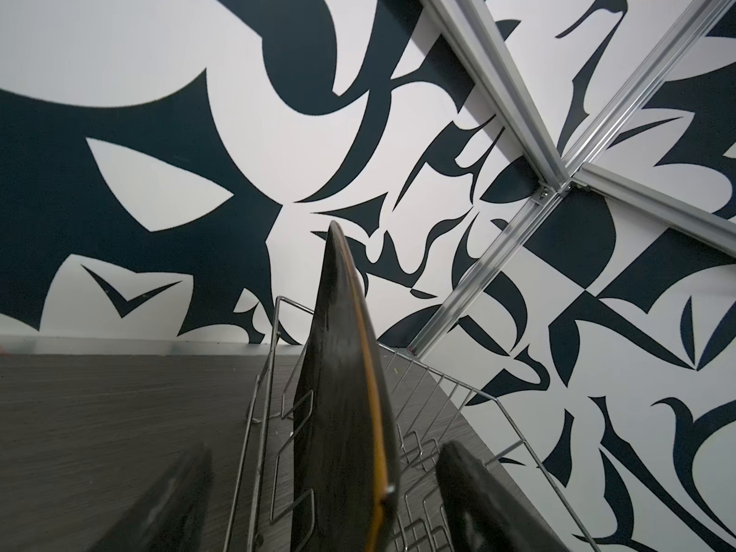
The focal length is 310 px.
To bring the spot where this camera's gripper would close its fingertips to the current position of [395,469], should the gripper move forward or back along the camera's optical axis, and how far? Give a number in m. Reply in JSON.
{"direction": "back", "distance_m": 0.018}

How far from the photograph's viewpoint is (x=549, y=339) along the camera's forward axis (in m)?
0.611

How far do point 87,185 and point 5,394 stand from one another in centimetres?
15.8

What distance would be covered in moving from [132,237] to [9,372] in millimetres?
131

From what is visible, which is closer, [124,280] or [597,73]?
[124,280]

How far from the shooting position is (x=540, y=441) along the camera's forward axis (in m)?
0.592

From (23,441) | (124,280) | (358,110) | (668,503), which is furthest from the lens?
(668,503)

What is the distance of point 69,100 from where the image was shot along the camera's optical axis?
7.45 inches

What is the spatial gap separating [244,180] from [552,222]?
1.902 feet

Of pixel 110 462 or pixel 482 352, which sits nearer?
pixel 110 462

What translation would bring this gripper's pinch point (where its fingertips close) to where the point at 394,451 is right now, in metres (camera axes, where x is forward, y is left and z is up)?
(-0.014, -0.020, 0.011)

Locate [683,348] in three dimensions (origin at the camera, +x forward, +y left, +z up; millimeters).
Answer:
(510, -449, -99)

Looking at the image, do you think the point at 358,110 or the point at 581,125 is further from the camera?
the point at 581,125

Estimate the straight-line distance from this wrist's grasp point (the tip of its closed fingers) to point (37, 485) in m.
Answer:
0.226

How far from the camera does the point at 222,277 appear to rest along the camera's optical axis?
33.9 cm

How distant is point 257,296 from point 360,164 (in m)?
0.200

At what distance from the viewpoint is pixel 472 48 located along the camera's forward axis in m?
0.318

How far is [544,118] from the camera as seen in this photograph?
51.6cm

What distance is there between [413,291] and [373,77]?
1.228 feet

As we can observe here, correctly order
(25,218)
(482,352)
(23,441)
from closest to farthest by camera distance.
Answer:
(23,441), (25,218), (482,352)

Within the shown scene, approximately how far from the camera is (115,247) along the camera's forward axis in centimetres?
25.4

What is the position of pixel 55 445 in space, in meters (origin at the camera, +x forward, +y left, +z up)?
(0.190, 0.222, -0.113)

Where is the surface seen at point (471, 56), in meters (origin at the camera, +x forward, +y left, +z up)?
(0.329, -0.100, 0.205)

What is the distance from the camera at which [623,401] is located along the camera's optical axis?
0.537 meters

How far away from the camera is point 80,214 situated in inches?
8.88

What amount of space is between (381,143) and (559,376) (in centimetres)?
49.9

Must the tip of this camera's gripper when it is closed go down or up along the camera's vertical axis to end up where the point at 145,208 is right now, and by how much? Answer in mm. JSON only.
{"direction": "up", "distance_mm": 108}
